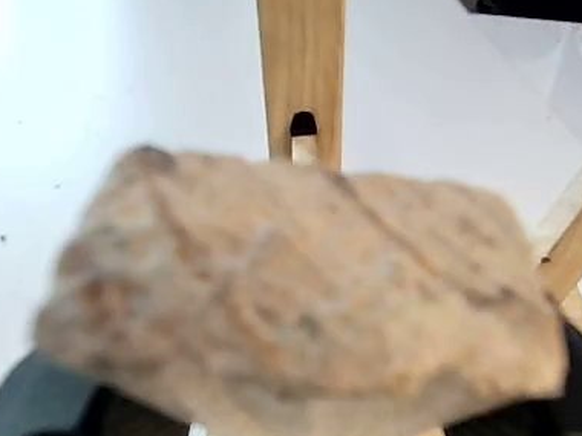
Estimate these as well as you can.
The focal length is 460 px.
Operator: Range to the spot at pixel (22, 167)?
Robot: 14.2 in
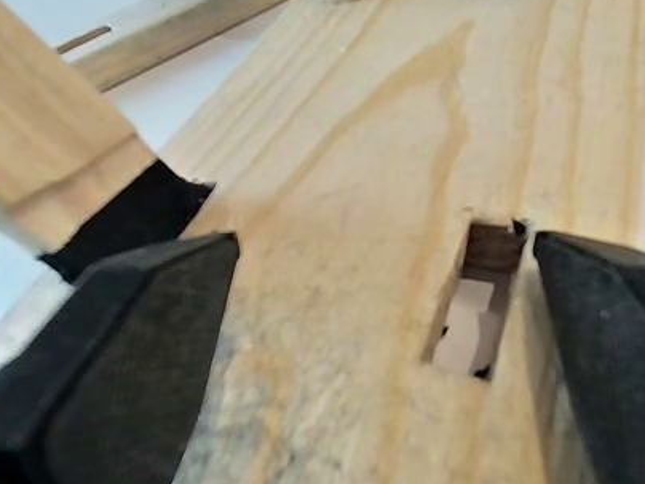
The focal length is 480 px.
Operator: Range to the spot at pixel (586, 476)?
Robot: 2.9 in
